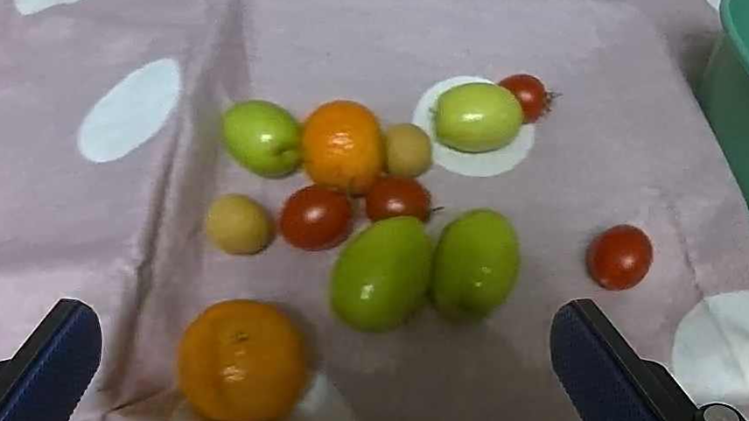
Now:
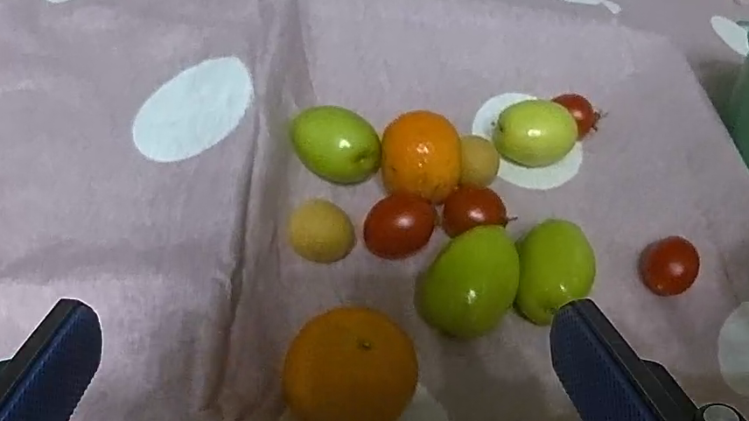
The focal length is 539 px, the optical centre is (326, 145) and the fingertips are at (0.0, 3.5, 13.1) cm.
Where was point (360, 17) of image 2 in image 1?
[302, 8]
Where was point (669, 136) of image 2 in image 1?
[629, 114]
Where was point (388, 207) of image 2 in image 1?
[301, 200]
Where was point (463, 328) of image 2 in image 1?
[367, 322]
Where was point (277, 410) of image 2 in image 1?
[177, 396]
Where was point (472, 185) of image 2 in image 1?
[396, 174]
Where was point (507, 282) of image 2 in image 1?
[414, 275]
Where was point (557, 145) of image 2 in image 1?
[497, 129]
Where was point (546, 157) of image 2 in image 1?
[484, 143]
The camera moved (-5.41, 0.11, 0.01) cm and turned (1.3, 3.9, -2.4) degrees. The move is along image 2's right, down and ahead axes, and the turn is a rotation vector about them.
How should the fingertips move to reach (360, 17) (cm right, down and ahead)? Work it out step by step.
Match in image 1: (302, 8)
Lens distortion: small
Corrected for the turn = (302, 8) rotated by (-1.3, -3.9, 2.4) degrees = (271, 19)
Disparity in x = 271 - 360 = -89 px
Pixels from centre = 271 - 326 = -55 px
Depth = (focal length * move right - pixels from centre * move ahead) / disparity = (539 * (-5.41) - (-55) * 0.01) / (-89) = (-2915.99 - (-0.55)) / (-89) = -2915.44 / (-89) = 32.8 cm
Right of the camera ≈ 2.1 cm
Down from the camera ≈ -8.0 cm
Offset = (right, down, depth) - fingertips = (2.1, -8.0, 32.8) - (0.0, 3.5, 13.1) = (2.1, -11.5, 19.7) cm
Between the fingers? no
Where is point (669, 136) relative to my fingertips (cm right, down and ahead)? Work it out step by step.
Match in image 1: (629, 114)
Lens distortion: too large to triangulate
Estimated depth ≈ 27.8 cm
Right of the camera ≈ 20.7 cm
Down from the camera ≈ -0.6 cm
Offset = (right, down, depth) - fingertips = (20.7, -0.6, 27.8) - (0.0, 3.5, 13.1) = (20.7, -4.1, 14.7) cm
Between the fingers? no
